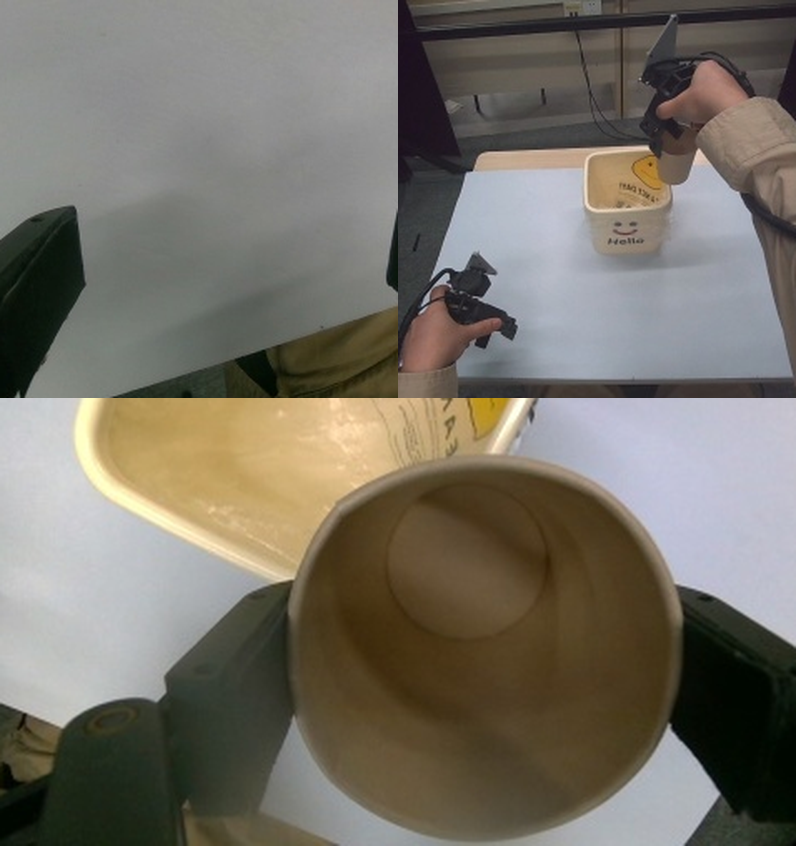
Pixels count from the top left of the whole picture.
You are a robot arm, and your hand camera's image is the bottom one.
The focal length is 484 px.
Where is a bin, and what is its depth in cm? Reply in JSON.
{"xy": [213, 436], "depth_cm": 28.5}
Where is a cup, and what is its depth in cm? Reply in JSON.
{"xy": [481, 646], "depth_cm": 17.0}
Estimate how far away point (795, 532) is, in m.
0.356
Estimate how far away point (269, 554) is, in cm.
21.0
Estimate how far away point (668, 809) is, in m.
0.399
